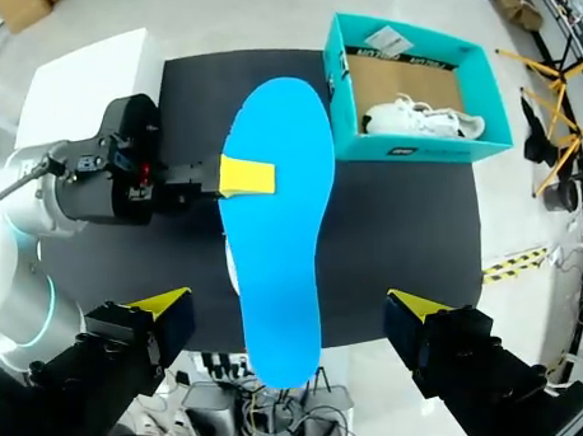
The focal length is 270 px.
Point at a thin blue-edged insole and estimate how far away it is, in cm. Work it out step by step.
Location: (281, 129)
Edges: (225, 228), (317, 235)
Apparent size = √((317 − 225)² + (235 − 228)²) = 92 px
Physical size ≈ 6.8 cm
Depth = focal length × physical size ÷ apparent size = 270 × 6.8 ÷ 92 = 20.0 cm
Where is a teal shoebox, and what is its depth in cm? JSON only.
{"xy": [378, 59], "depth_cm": 60.9}
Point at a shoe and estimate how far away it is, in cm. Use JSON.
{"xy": [406, 116], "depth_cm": 51.3}
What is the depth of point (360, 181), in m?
0.572
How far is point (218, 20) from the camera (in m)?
1.466
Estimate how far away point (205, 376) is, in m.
1.052
